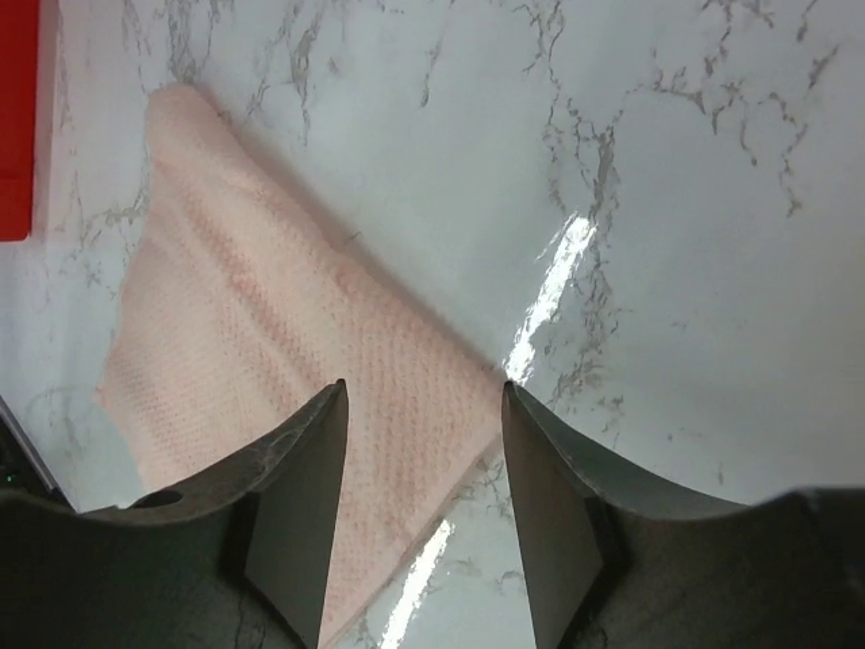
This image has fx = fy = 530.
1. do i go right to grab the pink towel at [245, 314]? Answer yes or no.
No
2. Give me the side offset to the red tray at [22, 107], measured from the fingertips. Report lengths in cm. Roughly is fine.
31cm left
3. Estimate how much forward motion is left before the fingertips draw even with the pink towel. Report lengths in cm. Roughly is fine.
Roughly 10cm
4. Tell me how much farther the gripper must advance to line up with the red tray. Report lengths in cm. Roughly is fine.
Roughly 31cm
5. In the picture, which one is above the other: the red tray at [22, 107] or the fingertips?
The red tray at [22, 107]
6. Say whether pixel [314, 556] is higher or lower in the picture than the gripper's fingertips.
Lower
